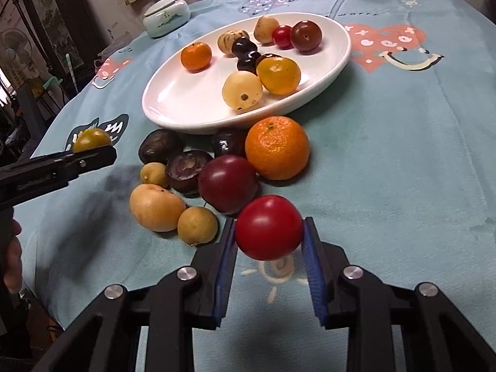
How much is the distance from the fruit near x=92, y=138 to the small red tomato near x=269, y=226? Answer: 189 millimeters
Not the length, the width: how wide is the orange mandarin? Answer: 42 millimeters
What is the distance between the camera and the white oval plate? Answer: 301 millimeters
Give an estimate of the distance between the dark red plum near x=226, y=183 and the orange mandarin near x=277, y=147. Answer: 40 millimeters
between the small red tomato and the fruit which is further from camera Answer: the fruit
